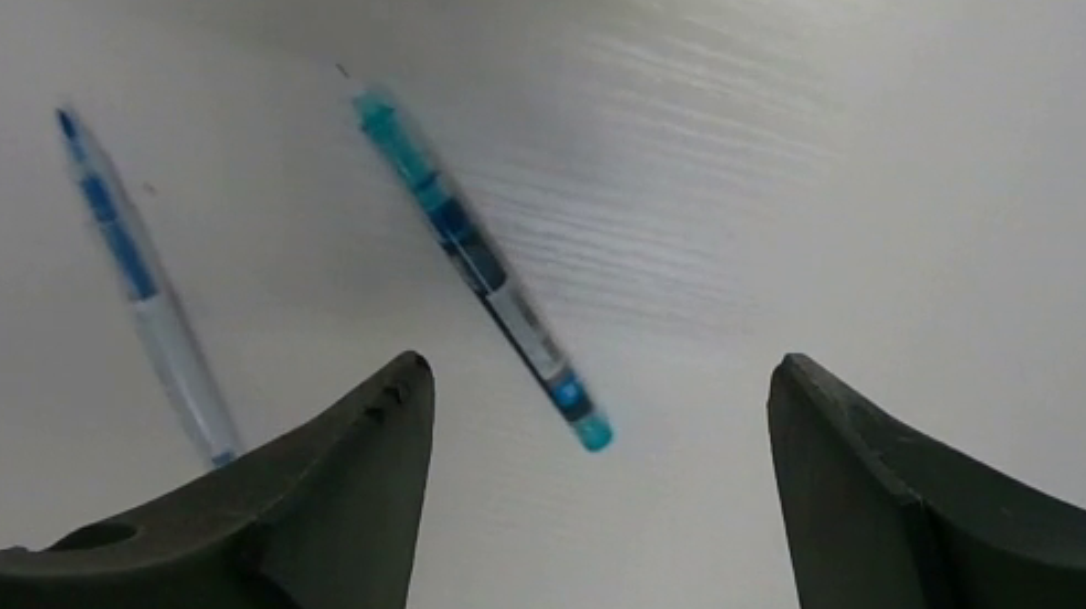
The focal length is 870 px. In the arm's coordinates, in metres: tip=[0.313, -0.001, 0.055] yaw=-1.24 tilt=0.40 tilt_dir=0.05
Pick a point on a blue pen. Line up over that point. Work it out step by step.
Blue pen: pixel (475, 254)
Going straight down, the gripper lands at: (567, 206)
Offset right in the picture ≈ -0.022 m
Offset up in the picture ≈ -0.008 m
Picture right, in the arm's axes = (cos(yaw), sin(yaw)) = (cos(-1.24), sin(-1.24)) = (0.325, -0.946)
Picture up, in the arm's axes = (-sin(yaw), cos(yaw)) = (0.946, 0.325)
Move = offset right × picture right + offset up × picture up = -0.022 × (0.325, -0.946) + (-0.008) × (0.946, 0.325) = (-0.015, 0.018) m
New position = tip + move = (0.313, -0.001) + (-0.015, 0.018) = (0.298, 0.017) m
Length of the move = √((-0.015)² + 0.018²) = 0.023 m
Already lined up (within 0.02 m)? 0.023 ≥ 0.02, so no
